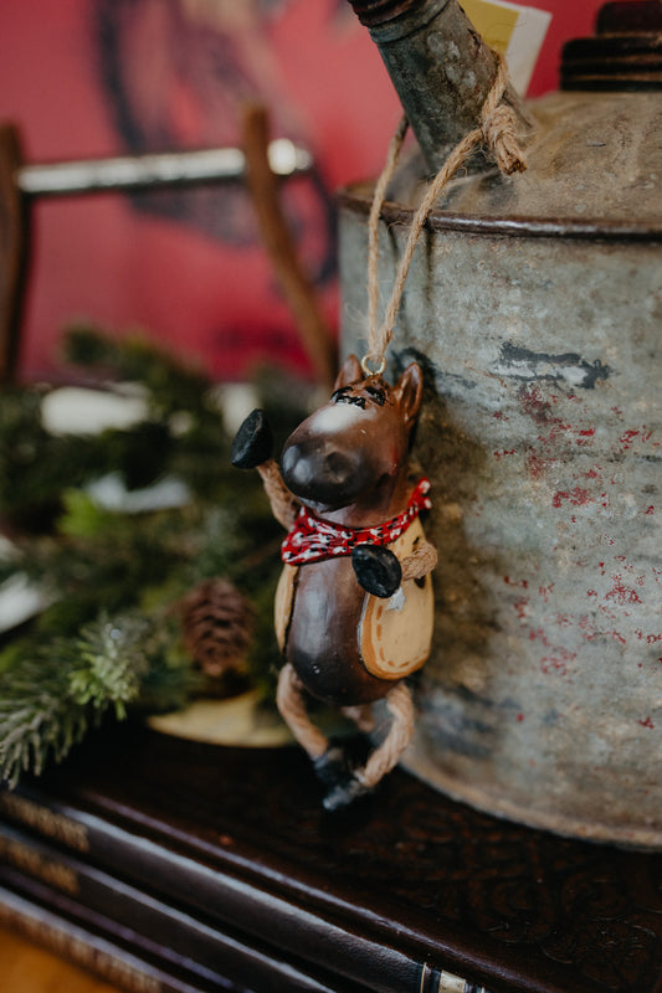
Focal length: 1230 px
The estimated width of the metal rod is 1.3 centimetres.
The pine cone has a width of 2.4 centimetres.
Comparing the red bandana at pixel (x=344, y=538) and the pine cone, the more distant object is the pine cone.
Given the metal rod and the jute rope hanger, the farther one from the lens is the metal rod.
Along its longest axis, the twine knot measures 3.2 centimetres.
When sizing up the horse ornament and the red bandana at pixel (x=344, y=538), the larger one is the horse ornament.
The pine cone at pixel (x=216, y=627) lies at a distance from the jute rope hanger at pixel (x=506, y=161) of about 18.6 centimetres.
